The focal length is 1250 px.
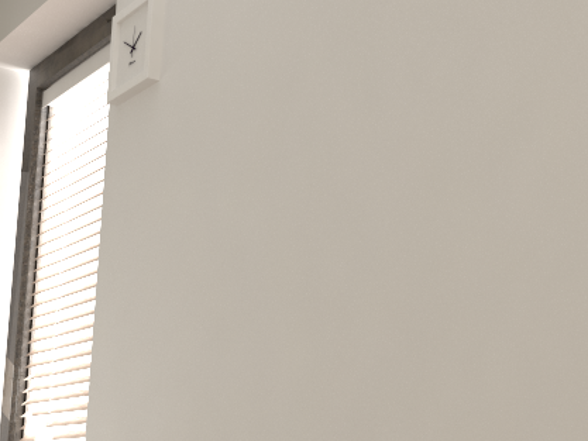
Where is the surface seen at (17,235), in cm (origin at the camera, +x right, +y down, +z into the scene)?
(-81, 4, 363)

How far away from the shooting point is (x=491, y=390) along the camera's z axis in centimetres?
144

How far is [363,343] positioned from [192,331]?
0.48 meters

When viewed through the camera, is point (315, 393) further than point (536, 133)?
Yes

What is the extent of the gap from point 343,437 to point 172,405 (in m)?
0.50

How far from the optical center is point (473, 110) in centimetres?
156

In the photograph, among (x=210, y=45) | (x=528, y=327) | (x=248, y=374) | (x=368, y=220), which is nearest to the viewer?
(x=528, y=327)

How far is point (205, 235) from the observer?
208 centimetres

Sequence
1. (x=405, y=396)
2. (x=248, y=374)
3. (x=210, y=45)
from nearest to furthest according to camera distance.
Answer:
(x=405, y=396) → (x=248, y=374) → (x=210, y=45)

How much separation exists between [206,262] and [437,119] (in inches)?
23.1

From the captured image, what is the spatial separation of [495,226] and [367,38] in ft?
1.35

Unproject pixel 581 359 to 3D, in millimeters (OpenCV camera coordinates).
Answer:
(300, 147, 1340)

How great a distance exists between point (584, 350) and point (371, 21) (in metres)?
0.63

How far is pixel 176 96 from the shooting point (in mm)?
2260

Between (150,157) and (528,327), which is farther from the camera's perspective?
(150,157)

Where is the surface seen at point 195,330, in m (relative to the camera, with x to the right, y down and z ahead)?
(-0.16, 0.18, 2.06)

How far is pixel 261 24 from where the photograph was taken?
2.04 metres

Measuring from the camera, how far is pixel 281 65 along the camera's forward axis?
1.97 m

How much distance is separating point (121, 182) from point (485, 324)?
3.61 feet

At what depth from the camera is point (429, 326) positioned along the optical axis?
61.3 inches

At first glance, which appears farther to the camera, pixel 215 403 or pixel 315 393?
pixel 215 403

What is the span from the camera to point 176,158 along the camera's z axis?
222cm

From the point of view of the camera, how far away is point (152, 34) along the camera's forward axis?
7.69ft
